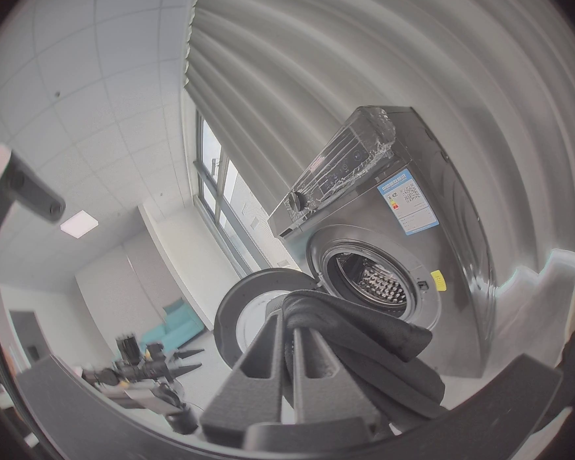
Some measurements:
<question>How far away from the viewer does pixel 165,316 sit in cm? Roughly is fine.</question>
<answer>313</answer>
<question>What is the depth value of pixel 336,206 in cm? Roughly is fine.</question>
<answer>39</answer>
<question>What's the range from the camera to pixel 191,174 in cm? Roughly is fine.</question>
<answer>314</answer>
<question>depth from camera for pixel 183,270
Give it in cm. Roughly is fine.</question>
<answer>352</answer>
